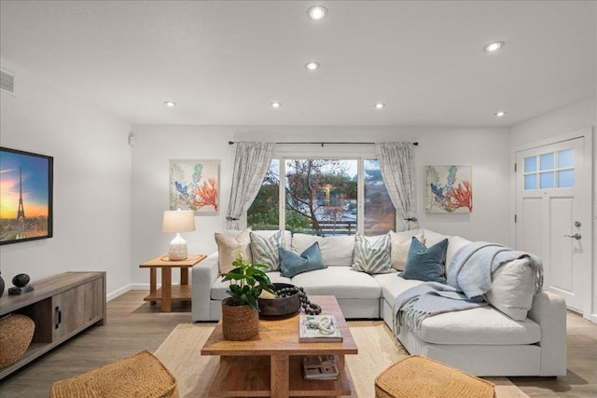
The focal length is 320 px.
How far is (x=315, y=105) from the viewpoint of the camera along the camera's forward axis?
12.3ft

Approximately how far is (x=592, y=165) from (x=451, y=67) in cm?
213

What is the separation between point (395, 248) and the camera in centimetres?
385

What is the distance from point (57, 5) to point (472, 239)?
5.14 metres

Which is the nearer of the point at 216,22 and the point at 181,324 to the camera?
the point at 216,22

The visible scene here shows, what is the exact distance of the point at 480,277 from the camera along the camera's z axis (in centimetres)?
256

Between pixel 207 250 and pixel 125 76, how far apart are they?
253 centimetres

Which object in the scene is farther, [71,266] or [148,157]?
[148,157]

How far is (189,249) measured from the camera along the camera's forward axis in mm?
4621

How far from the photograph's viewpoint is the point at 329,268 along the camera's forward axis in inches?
151

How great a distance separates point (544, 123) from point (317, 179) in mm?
2973

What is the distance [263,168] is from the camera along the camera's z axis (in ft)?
15.1

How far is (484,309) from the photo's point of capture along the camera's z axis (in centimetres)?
246

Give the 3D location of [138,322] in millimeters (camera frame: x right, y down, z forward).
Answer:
(-1674, 1289, 3379)

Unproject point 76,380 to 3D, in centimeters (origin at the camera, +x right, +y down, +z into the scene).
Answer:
(-104, 85, 152)

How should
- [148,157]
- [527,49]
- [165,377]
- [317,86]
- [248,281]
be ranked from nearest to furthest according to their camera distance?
[165,377] → [248,281] → [527,49] → [317,86] → [148,157]

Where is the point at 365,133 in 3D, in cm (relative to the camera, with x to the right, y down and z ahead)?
(97, -95, 468)

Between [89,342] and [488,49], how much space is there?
4.08 meters

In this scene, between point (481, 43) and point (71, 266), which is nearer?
point (481, 43)

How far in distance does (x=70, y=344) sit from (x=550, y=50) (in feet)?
15.0

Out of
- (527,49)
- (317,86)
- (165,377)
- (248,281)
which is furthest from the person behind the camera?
(317,86)

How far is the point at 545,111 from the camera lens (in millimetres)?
3969

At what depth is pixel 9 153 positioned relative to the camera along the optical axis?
2648mm
